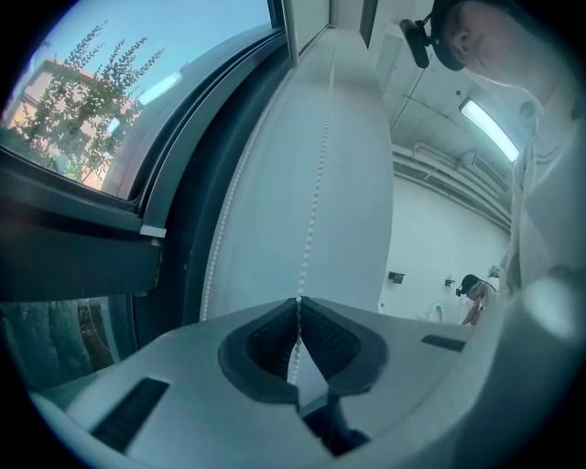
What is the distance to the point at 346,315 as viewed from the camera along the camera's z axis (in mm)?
75

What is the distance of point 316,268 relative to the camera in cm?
15.6

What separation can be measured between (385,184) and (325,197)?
8.6cm

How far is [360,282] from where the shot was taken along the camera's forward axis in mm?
147

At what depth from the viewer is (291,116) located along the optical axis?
7.72 inches

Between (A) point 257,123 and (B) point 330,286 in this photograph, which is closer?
(B) point 330,286

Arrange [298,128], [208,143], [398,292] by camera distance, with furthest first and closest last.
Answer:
[398,292] → [298,128] → [208,143]

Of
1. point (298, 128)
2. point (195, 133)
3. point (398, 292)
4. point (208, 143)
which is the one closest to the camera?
point (195, 133)

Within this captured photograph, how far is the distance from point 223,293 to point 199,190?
13.4 centimetres

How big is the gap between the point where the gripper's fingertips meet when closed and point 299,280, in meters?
0.047

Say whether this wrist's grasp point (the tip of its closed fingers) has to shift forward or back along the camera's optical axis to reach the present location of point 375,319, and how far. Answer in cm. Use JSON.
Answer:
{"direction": "back", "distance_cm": 4.4}

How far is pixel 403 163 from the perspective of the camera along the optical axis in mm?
1366

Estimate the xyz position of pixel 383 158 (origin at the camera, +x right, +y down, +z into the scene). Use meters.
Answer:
(0.128, -0.108, 0.166)

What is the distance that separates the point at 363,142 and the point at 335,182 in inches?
3.43

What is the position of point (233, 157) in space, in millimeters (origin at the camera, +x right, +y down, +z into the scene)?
(-86, -108, 172)

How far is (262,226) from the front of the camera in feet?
0.553

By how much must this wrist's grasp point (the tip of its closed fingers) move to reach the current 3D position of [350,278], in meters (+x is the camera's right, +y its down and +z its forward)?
(0.056, -0.002, 0.039)

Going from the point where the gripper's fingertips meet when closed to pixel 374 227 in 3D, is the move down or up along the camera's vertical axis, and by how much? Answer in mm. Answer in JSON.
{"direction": "up", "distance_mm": 60}

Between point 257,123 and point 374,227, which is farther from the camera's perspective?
point 257,123

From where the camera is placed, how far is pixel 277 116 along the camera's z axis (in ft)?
0.655

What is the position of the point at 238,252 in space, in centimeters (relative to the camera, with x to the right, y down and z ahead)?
(-7.1, 2.4, 16.7)

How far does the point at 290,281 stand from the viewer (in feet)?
0.517

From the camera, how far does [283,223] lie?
165 mm

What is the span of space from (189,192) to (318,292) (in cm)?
20.2

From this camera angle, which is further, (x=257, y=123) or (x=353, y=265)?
(x=257, y=123)

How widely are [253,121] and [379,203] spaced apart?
9.09 inches

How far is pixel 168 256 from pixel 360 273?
0.776ft
